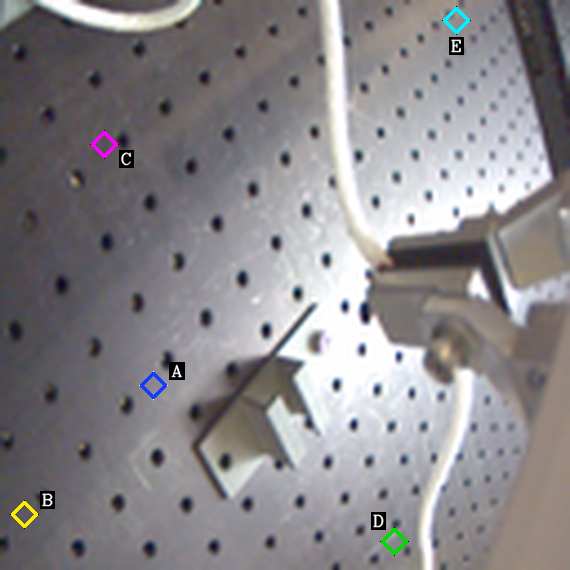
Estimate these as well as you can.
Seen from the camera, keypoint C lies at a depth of 19.2 cm.
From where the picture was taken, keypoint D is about 30.4 cm away.
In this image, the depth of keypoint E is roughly 35.2 cm.
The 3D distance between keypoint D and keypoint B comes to 23.8 cm.
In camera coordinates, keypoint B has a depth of 17.0 cm.
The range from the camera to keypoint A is 20.6 cm.
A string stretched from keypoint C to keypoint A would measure 8.4 cm.
